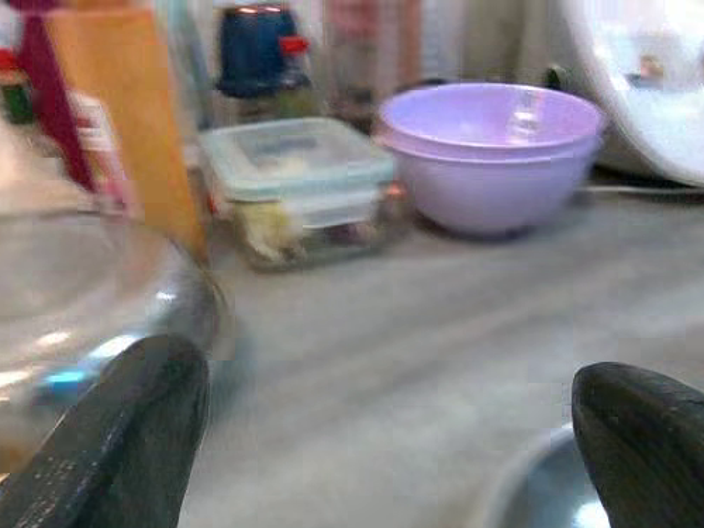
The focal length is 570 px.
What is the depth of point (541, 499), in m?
0.161
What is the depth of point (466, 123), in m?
0.426
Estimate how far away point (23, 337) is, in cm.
19.8
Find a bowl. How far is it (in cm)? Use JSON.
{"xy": [449, 120], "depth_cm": 42.2}
